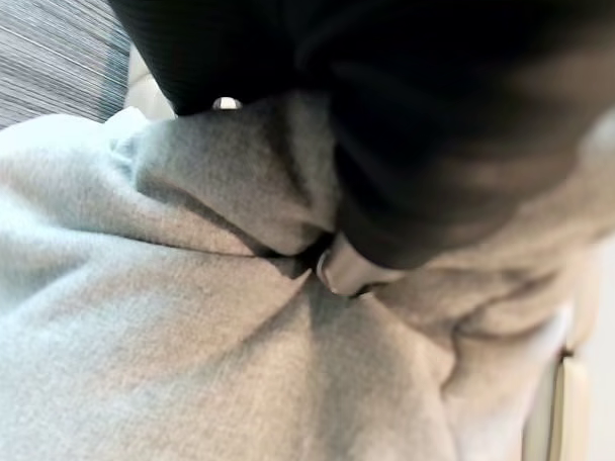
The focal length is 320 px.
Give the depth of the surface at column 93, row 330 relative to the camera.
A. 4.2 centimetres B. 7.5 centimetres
B
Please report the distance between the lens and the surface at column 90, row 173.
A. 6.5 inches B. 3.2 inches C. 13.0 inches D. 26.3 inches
B
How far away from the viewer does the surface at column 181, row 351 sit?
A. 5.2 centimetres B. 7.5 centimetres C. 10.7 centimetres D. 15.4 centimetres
B
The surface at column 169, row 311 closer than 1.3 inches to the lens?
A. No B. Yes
A
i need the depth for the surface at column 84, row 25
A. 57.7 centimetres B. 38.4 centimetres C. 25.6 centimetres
A
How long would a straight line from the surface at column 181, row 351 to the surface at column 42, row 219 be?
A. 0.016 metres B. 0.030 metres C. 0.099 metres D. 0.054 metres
D
